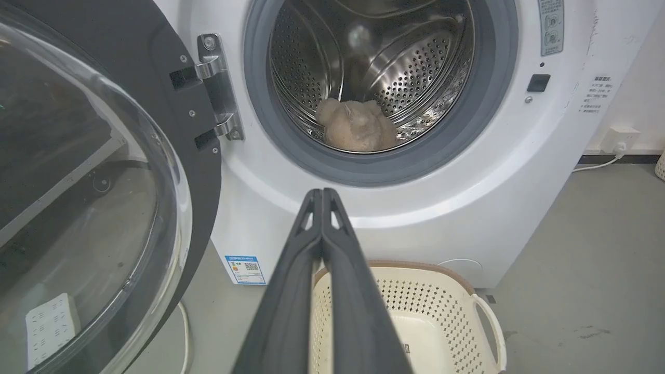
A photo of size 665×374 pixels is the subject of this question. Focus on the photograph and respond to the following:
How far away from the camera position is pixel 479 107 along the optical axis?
335mm

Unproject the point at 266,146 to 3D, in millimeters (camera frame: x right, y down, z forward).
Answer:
(-99, -54, 391)

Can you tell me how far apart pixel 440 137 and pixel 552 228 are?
61.9cm

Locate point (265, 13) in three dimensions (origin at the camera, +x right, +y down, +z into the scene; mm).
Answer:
(-73, -191, 284)

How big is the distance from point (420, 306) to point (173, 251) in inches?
19.43

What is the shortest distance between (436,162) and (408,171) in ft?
0.14

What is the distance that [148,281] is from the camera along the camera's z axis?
0.25m

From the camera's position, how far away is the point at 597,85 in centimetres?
28.9

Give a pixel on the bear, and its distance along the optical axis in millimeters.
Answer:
[357, 126], 513 millimeters

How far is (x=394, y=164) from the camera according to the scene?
1.380ft

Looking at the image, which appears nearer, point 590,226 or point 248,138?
point 248,138

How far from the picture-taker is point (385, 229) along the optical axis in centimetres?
45.6

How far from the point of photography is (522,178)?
37.5 cm

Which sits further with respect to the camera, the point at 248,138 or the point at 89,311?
the point at 248,138

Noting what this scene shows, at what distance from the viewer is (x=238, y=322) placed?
56.0 centimetres

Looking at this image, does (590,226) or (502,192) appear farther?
(590,226)

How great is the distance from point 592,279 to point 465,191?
20.38 inches

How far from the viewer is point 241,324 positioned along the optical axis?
0.56 meters
